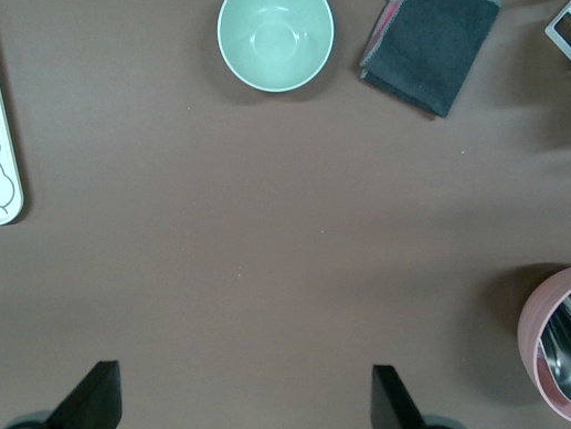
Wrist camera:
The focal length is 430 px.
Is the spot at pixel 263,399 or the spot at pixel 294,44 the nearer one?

the spot at pixel 294,44

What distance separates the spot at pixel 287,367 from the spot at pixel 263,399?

5.7 cm

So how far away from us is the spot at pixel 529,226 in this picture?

54.6 cm

